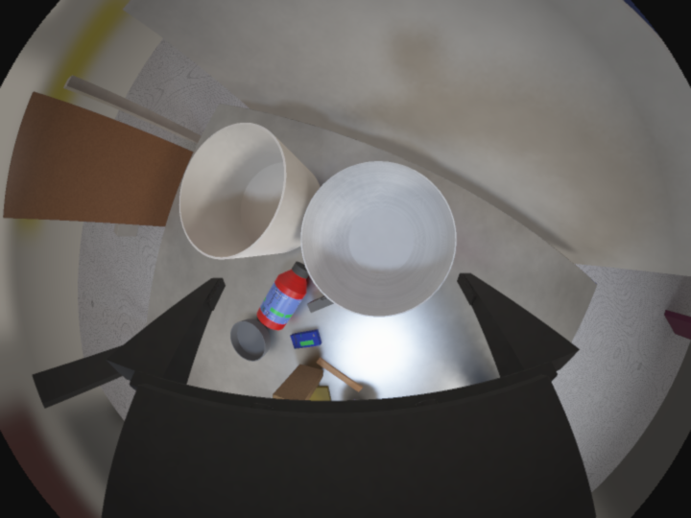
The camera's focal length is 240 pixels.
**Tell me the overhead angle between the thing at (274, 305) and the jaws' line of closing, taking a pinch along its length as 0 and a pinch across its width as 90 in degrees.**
54 degrees.

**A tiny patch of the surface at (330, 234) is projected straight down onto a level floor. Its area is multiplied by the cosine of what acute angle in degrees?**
50 degrees.

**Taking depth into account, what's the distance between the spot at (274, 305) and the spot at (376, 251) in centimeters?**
19 centimeters.

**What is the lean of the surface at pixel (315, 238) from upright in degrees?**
17 degrees.

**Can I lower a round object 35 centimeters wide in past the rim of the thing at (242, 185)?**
No.

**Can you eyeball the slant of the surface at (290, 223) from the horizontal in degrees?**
88 degrees.

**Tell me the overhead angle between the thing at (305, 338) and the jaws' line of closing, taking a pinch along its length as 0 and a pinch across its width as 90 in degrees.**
14 degrees.

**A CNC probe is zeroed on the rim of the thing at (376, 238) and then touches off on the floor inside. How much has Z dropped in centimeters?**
9 centimeters.

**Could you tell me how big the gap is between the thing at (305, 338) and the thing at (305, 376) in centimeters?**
4 centimeters.

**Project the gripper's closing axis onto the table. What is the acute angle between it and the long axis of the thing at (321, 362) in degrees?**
36 degrees.

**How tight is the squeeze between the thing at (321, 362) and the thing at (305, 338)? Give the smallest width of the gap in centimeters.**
3 centimeters.

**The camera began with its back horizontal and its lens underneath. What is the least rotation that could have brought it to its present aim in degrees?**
12 degrees.

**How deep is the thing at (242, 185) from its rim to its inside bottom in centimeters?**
15 centimeters.

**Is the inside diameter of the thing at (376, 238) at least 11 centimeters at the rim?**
Yes.

